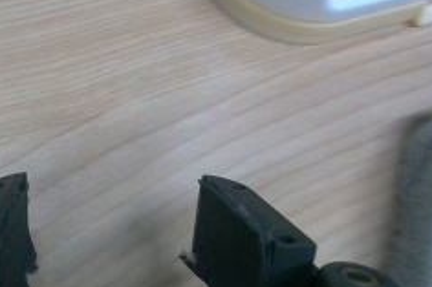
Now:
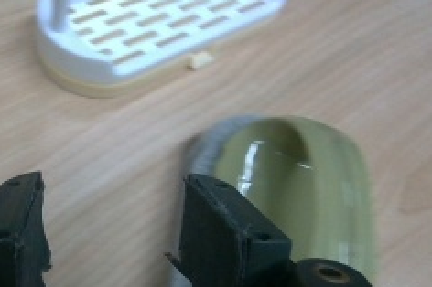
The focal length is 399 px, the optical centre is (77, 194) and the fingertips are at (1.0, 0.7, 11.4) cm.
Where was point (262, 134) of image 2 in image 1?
out of view
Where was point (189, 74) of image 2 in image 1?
[411, 31]
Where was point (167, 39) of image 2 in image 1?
out of view
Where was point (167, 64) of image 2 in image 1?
[390, 10]
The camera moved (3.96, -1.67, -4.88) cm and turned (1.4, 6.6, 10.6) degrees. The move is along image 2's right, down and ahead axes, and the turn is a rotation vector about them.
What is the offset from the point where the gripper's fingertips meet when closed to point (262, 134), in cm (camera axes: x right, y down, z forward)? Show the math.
Match in image 1: out of view, so can't triangulate
Depth ≈ 16.8 cm
Right of the camera = (x − centre x) × depth ÷ focal length = (262 − 77) × 16.8 ÷ 399 = 7.8 cm
Down from the camera = (y − centre y) × depth ÷ focal length = (134 − 194) × 16.8 ÷ 399 = -2.5 cm
From the fingertips = (right, down, depth) − fingertips = (7.8, -2.5, 16.8) − (1.0, 0.7, 11.4) = (6.8, -3.2, 5.4) cm
Between the fingers? no
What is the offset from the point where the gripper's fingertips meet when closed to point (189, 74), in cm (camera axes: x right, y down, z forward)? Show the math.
Match in image 1: (411, 31)
Lens distortion: small
With the camera's turn undone = (411, 31) rotated by (-1.4, -6.6, -10.6) degrees = (306, 5)
Parallax in x = 306 − 189 = 117 px
Pixels from centre = 306 − 77 = 229 px
Depth = (focal length × move right − pixels from centre × move ahead) ÷ parallax = (399 × 3.96 − 229 × (-4.88)) ÷ 117 = (1580.04 − (-1117.52)) ÷ 117 = 2697.56 ÷ 117 = 23.1 cm
Right of the camera = (x − centre x) × depth ÷ focal length = (189 − 77) × 23.1 ÷ 399 = 6.5 cm
Down from the camera = (y − centre y) × depth ÷ focal length = (74 − 194) × 23.1 ÷ 399 = -6.9 cm
From the fingertips = (right, down, depth) − fingertips = (6.5, -6.9, 23.1) − (1.0, 0.7, 11.4) = (5.5, -7.6, 11.7) cm
Between the fingers? no
